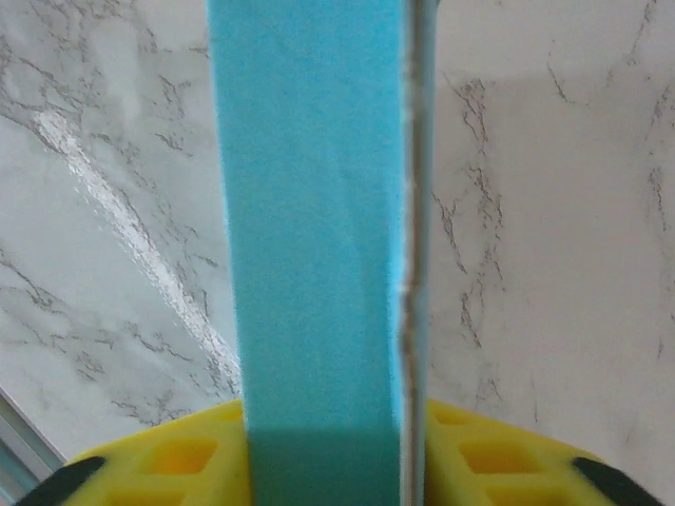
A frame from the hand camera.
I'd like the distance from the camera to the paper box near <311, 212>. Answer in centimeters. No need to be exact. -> 6
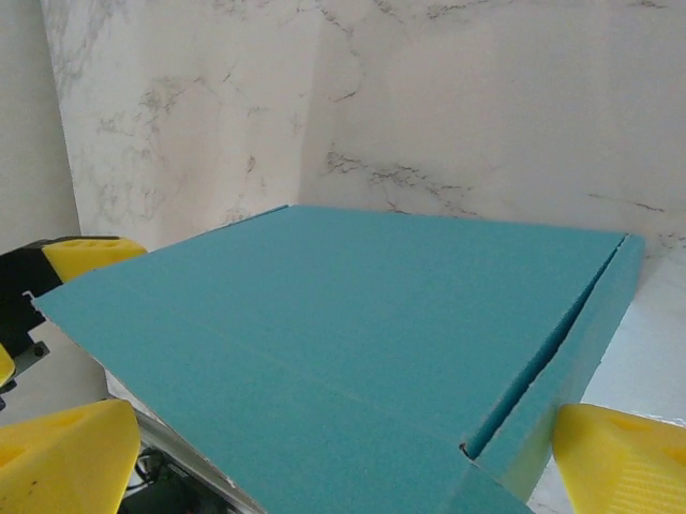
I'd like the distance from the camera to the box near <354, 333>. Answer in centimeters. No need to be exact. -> 12
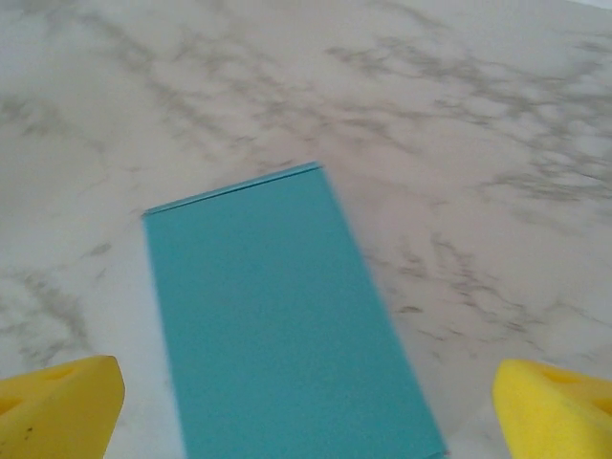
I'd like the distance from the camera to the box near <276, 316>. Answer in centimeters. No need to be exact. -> 22
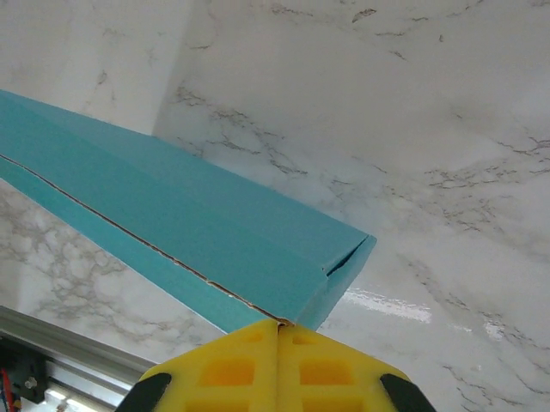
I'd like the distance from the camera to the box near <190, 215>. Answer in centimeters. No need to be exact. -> 12
